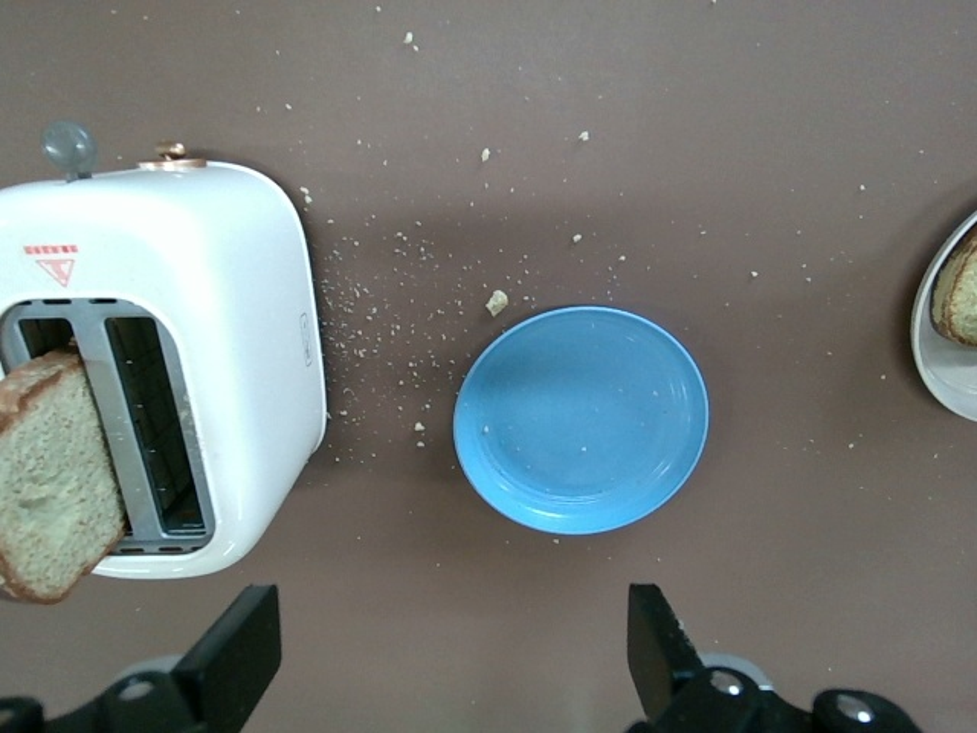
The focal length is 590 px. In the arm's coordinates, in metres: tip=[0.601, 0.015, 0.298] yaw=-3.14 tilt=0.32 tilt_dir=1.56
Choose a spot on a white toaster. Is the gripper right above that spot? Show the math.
White toaster: pixel (199, 290)
Spot straight below the gripper: (479, 295)
Gap right in the image ≈ -0.130 m
Gap up in the image ≈ 0.048 m
Image right, in the arm's axes = (cos(yaw), sin(yaw)) = (cos(-3.14), sin(-3.14)) = (-1.000, -0.002)
Image up, in the arm's axes = (-sin(yaw), cos(yaw)) = (0.002, -1.000)
Move = gap right × image right + gap up × image up = -0.130 × (-1.000, -0.002) + 0.048 × (0.002, -1.000) = (0.130, -0.048) m
Goal = tip + move = (0.601, 0.015) + (0.130, -0.048) = (0.731, -0.033) m
Distance to move = √(0.130² + (-0.048)²) = 0.139 m
Lined up (within 0.02 m)? 0.139 ≥ 0.02, so no
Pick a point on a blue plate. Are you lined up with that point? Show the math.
Blue plate: pixel (580, 420)
Spot straight below the gripper: (479, 295)
Gap right in the image ≈ 0.079 m
Gap up in the image ≈ -0.103 m
Image right, in the arm's axes = (cos(yaw), sin(yaw)) = (cos(-3.14), sin(-3.14)) = (-1.000, -0.002)
Image up, in the arm's axes = (-sin(yaw), cos(yaw)) = (0.002, -1.000)
Move = gap right × image right + gap up × image up = 0.079 × (-1.000, -0.002) + (-0.103) × (0.002, -1.000) = (-0.079, 0.103) m
Goal = tip + move = (0.601, 0.015) + (-0.079, 0.103) = (0.522, 0.118) m
Distance to move = √((-0.079)² + 0.103²) = 0.130 m
Lined up (within 0.02 m)? 0.130 ≥ 0.02, so no
